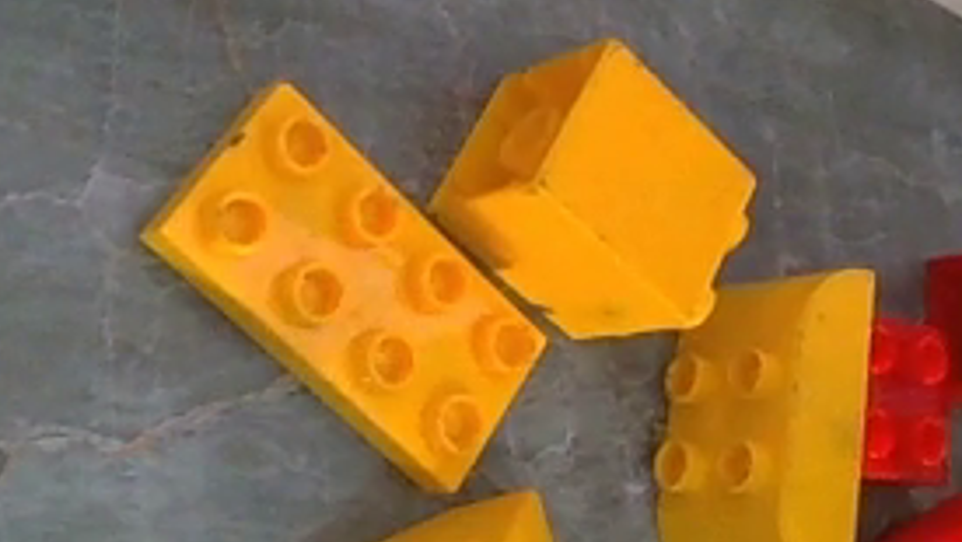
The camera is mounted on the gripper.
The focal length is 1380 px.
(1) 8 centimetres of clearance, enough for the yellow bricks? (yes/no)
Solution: Yes
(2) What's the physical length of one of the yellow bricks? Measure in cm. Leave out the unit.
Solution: 6.4
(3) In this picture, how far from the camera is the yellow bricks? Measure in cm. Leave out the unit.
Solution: 21.5
